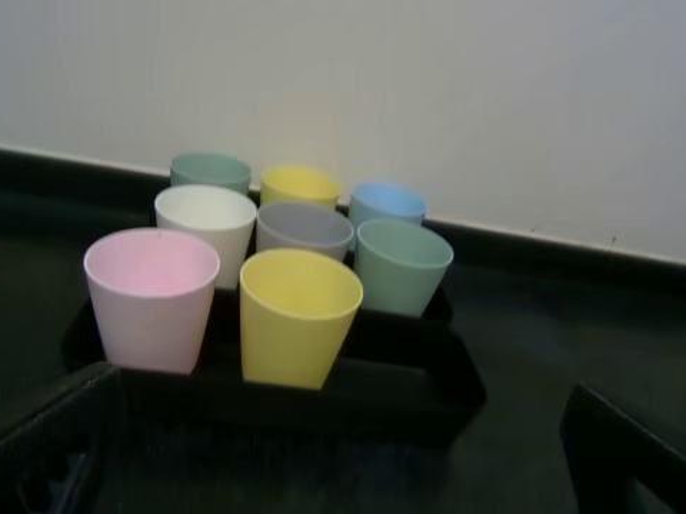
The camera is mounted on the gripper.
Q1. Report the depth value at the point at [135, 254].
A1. roughly 11.5 inches

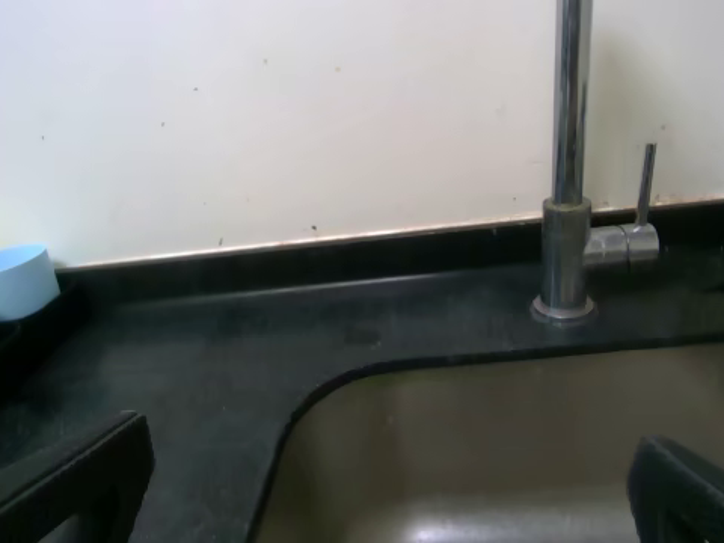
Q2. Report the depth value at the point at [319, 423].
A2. roughly 13.9 inches

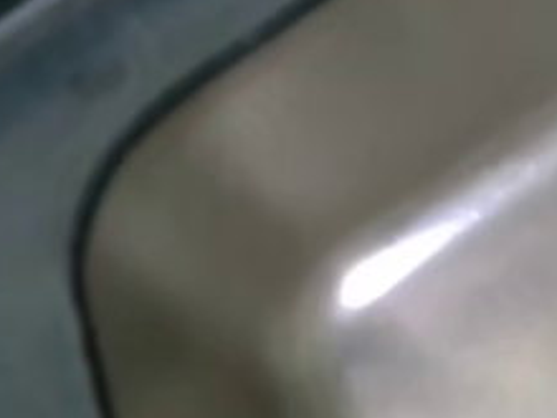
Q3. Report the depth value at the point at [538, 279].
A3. roughly 17.6 inches

